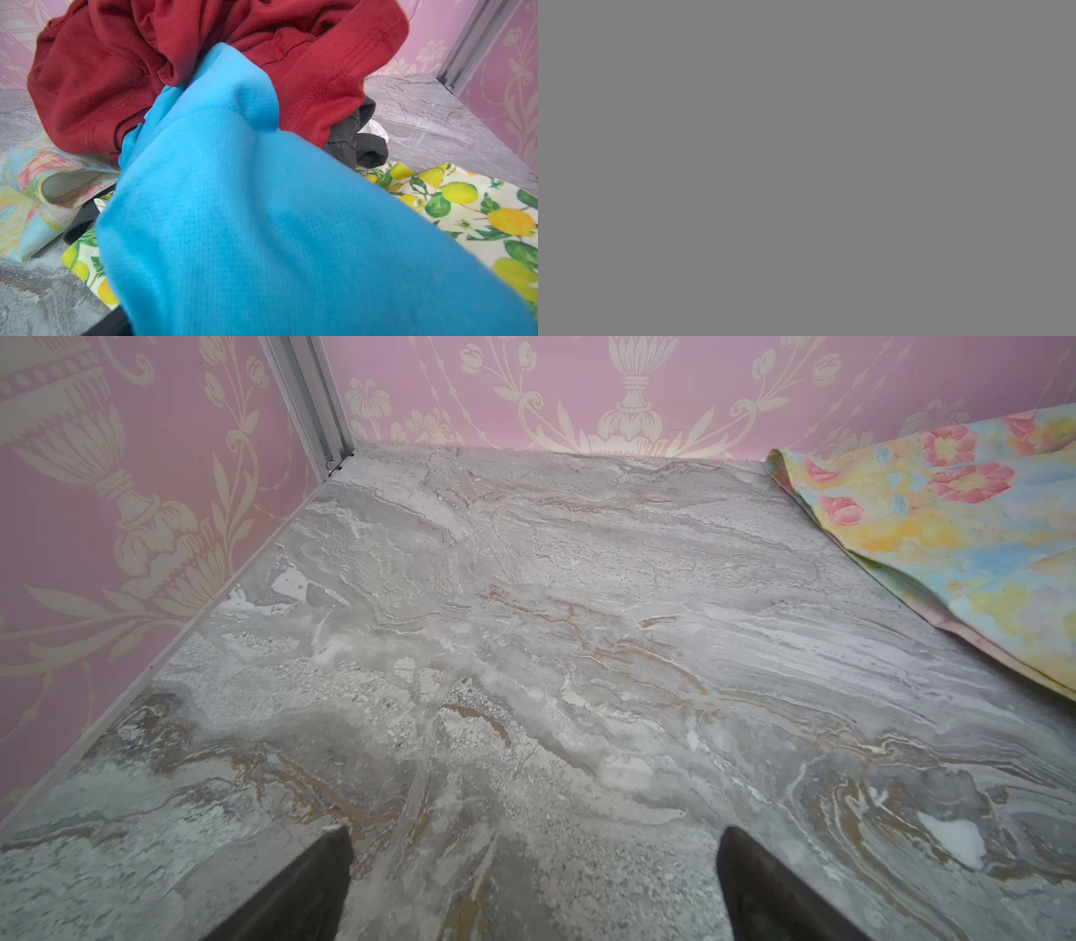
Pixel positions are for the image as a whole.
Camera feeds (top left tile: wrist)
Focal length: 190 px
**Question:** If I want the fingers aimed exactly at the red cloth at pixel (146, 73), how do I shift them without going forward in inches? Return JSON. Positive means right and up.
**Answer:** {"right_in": -4.6, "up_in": 3.1}

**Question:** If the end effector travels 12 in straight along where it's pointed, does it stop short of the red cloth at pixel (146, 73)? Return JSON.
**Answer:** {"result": false}

